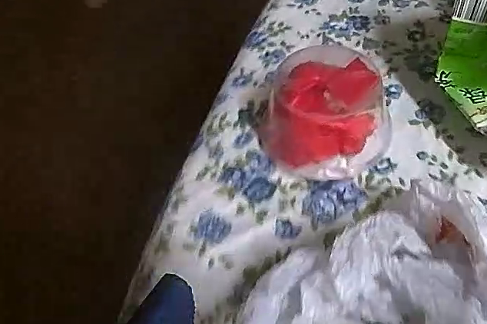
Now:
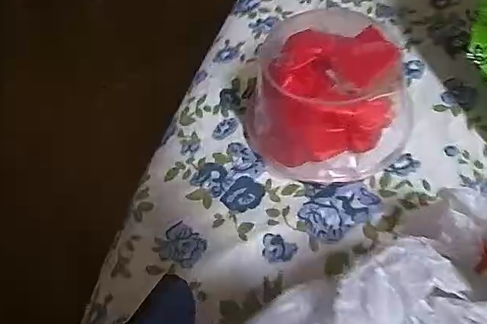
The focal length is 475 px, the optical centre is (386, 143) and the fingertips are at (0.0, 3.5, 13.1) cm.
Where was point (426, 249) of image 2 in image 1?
[397, 219]
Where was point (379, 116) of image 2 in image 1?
[364, 127]
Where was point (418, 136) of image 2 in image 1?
[395, 143]
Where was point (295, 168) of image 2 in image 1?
[299, 169]
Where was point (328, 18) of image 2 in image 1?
[324, 52]
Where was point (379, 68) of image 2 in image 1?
[365, 91]
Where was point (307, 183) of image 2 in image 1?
[309, 181]
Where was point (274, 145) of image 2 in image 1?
[283, 151]
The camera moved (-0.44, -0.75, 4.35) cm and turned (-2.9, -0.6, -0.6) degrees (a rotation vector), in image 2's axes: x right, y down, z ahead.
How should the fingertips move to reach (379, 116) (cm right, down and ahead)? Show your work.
Match in image 1: (364, 127)
Lens distortion: small
Without the rotation = (364, 127) rotated by (2.9, 0.6, 0.6) degrees = (369, 103)
Parallax in y = 103 − 116 = -13 px
Pixels from centre = 103 − 143 = -40 px
Depth = (focal length × move down − pixels from centre × move ahead) ÷ parallax = (475 × (-0.75) − (-40) × 4.35) ÷ (-13) = (-356.25 − (-174)) ÷ (-13) = -182.25 ÷ (-13) = 14.0 cm
Right of the camera = (x − centre x) × depth ÷ focal length = (379 − 386) × 14.0 ÷ 475 = -0.2 cm
Down from the camera = (y − centre y) × depth ÷ focal length = (116 − 143) × 14.0 ÷ 475 = -0.8 cm
Offset = (right, down, depth) − fingertips = (-0.2, -0.8, 14.0) − (0.0, 3.5, 13.1) = (-0.2, -4.3, 0.9) cm
Would closing now pinch that exact spot? no
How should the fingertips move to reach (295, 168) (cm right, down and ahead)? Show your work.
Match in image 1: (299, 169)
Lens distortion: small
Without the rotation = (299, 169) rotated by (2.9, 0.6, 0.6) degrees = (304, 144)
Parallax in y = 144 − 168 = -24 px
Pixels from centre = 144 − 143 = 1 px
Depth = (focal length × move down − pixels from centre × move ahead) ÷ parallax = (475 × (-0.75) − 1 × 4.35) ÷ (-24) = (-356.25 − 4.35) ÷ (-24) = -360.6 ÷ (-24) = 15.0 cm
Right of the camera = (x − centre x) × depth ÷ focal length = (295 − 386) × 15.0 ÷ 475 = -2.9 cm
Down from the camera = (y − centre y) × depth ÷ focal length = (168 − 143) × 15.0 ÷ 475 = 0.8 cm
Offset = (right, down, depth) − fingertips = (-2.9, 0.8, 15.0) − (0.0, 3.5, 13.1) = (-2.9, -2.7, 1.9) cm
Would closing now pinch that exact spot? no
